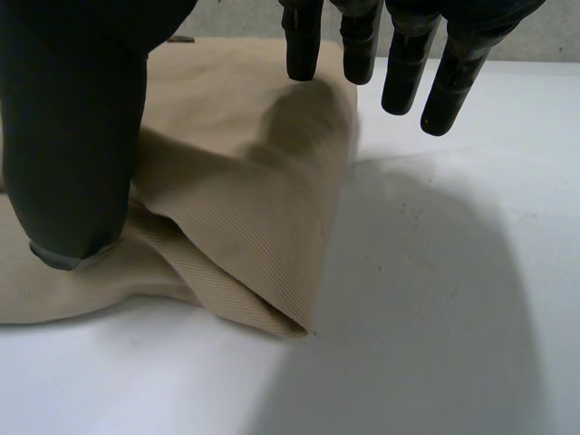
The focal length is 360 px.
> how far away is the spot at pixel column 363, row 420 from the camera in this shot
201 mm.
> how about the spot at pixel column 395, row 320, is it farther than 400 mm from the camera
No.
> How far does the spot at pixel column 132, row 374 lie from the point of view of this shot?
228 mm.
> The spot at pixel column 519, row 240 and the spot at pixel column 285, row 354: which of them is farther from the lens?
The spot at pixel column 519, row 240.
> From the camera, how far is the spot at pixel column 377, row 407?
206 mm.
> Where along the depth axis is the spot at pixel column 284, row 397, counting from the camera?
213 mm.
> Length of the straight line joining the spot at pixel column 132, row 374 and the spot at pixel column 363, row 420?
146 mm.
